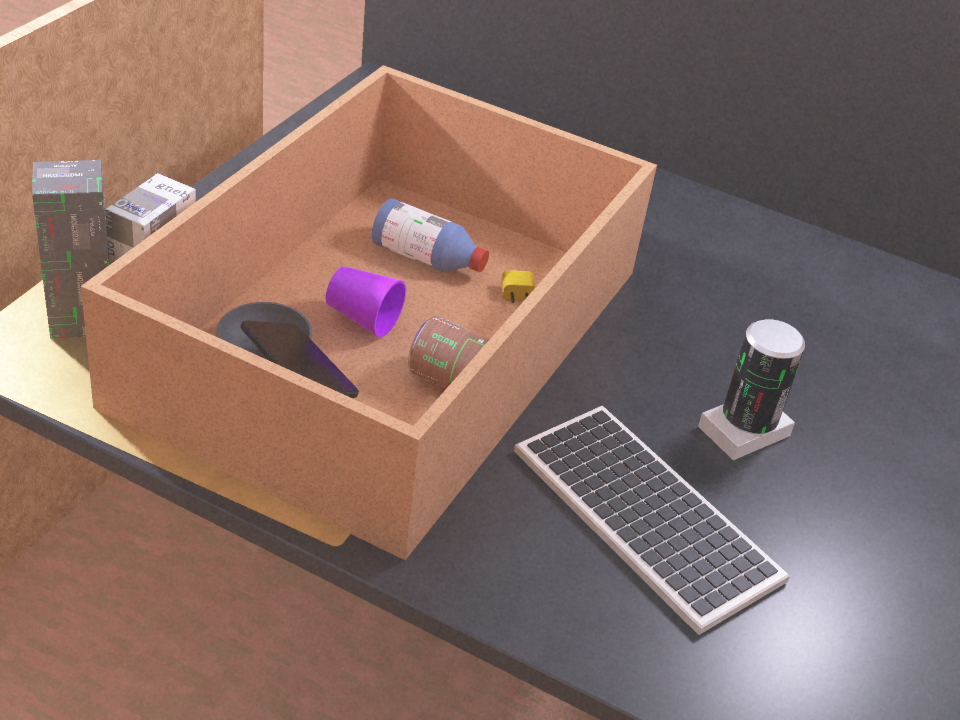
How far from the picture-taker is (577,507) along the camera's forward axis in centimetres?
143.7

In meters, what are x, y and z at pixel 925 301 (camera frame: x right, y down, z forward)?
(0.603, -0.079, 1.819)

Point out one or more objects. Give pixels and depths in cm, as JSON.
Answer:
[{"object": "box", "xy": [69, 237], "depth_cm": 148.1}, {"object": "can", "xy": [763, 376], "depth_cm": 148.1}]

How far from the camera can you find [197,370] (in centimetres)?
136.0

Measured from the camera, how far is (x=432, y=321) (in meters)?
1.544

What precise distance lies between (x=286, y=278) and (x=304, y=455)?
1.322ft

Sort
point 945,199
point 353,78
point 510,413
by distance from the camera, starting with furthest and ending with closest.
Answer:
point 353,78
point 945,199
point 510,413

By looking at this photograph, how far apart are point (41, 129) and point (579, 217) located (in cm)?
74.9

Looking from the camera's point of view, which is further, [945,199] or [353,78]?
[353,78]

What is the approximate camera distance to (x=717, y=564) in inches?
54.67

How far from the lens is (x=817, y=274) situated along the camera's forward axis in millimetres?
1840

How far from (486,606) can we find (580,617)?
3.71 inches

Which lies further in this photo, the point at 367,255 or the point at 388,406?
the point at 367,255

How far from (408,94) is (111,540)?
96.3 centimetres

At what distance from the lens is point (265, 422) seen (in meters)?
1.354

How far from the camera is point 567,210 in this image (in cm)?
176.9

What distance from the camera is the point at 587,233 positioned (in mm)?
1550

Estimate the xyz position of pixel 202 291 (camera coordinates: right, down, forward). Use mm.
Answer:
(-325, -80, 1574)
